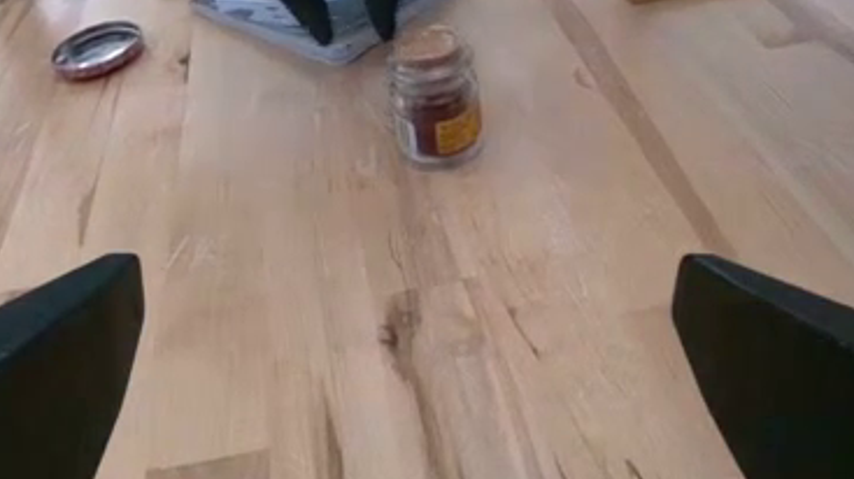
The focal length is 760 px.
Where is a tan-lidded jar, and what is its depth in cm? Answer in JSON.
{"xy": [431, 75], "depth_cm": 33.1}
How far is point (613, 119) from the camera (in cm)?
36.2
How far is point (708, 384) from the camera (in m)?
0.099
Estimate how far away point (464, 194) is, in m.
0.343
